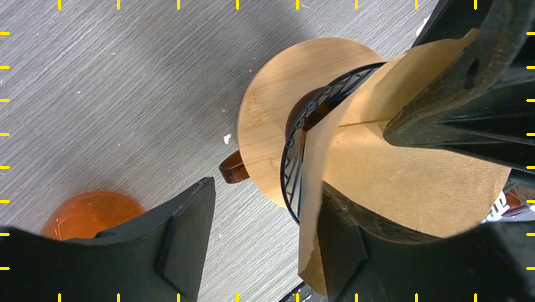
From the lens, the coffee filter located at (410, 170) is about 14 cm away.
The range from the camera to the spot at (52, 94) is 23 cm.
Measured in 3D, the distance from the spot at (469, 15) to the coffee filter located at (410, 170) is 7 cm.
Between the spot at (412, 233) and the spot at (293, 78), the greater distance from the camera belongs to the spot at (293, 78).
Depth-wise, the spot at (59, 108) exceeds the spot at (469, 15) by 12 cm.
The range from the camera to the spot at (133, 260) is 6 cm.
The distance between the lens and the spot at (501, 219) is 37 cm.
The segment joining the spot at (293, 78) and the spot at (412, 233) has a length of 12 cm.
